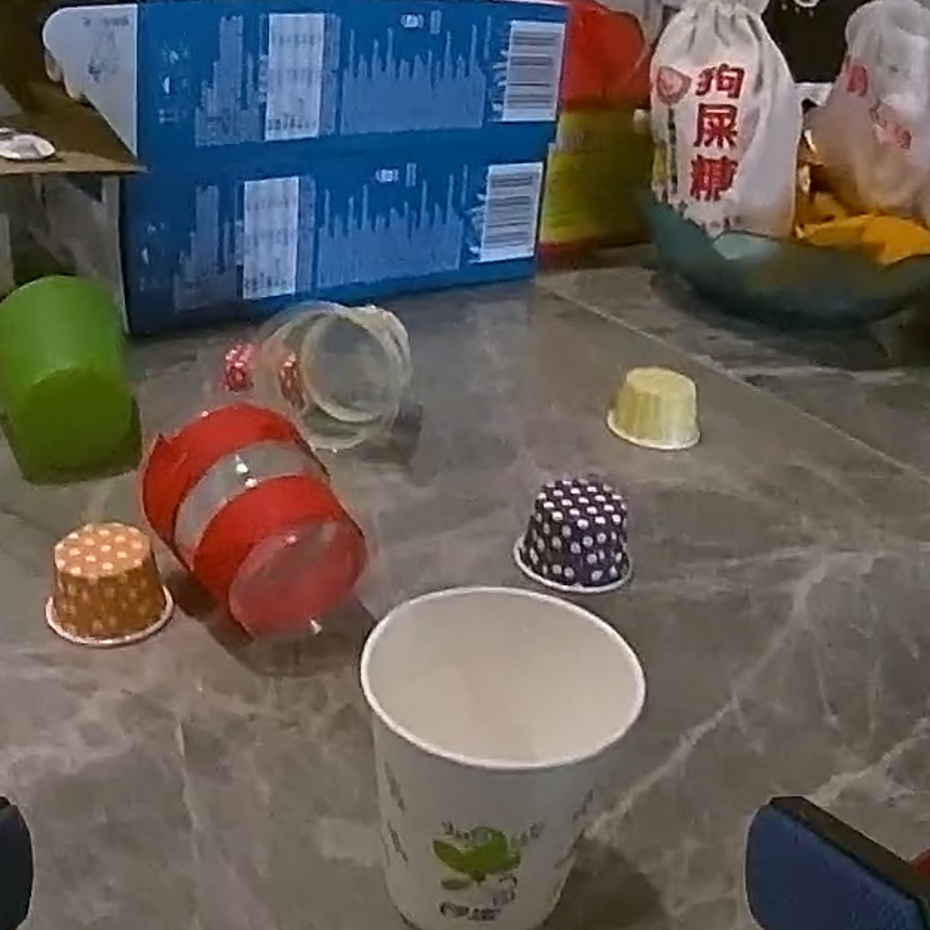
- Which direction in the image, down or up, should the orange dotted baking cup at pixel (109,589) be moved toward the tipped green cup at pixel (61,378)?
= up
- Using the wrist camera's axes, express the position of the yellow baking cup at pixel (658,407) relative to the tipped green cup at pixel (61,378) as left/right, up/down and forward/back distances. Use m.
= 0.285 to the right, 0.005 down, 0.068 forward
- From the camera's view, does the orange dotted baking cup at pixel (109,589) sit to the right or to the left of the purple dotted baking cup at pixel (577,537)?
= left
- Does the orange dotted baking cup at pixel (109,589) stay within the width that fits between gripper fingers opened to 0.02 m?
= no
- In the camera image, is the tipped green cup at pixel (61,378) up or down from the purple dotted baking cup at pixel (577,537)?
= up
